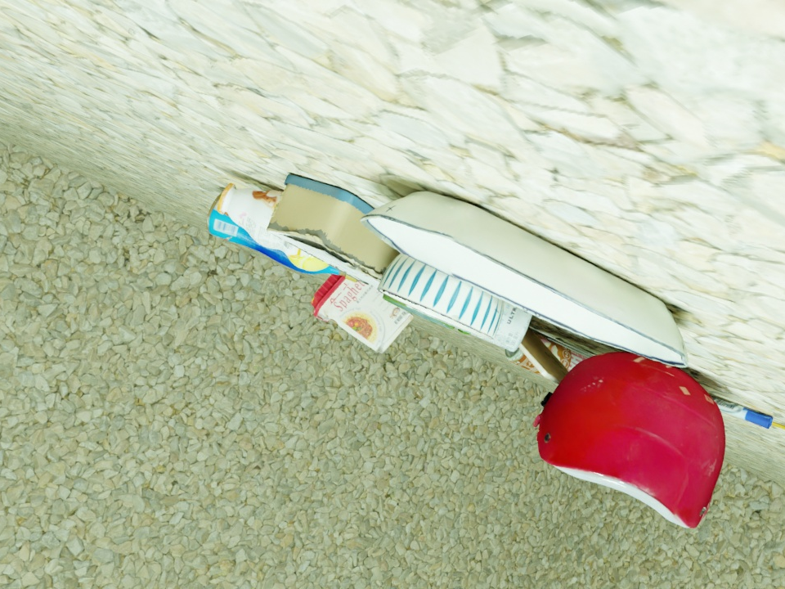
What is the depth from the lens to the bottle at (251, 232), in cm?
103.4
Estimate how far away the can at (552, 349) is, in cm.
113.4
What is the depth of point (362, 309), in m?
1.07
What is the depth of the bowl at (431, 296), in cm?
68.3
